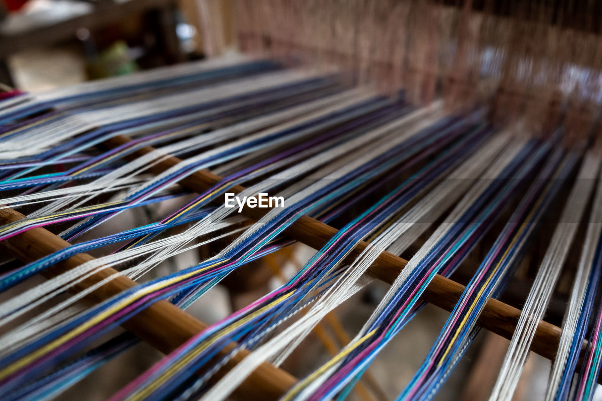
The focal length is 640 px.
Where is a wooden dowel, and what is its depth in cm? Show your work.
Position in the image: (381, 265)
Edges: (110, 139), (554, 345)
Size in pixels = sqrt((554 - 110)**2 + (345 - 139)**2) = 489 px
Actual size ~ 52.0 cm
Depth = focal length * actual size / size in pixels = 640 * 52.0 / 489 = 68.1 cm
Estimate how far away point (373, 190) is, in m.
0.86
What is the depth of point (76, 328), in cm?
56.0
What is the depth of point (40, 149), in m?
0.85
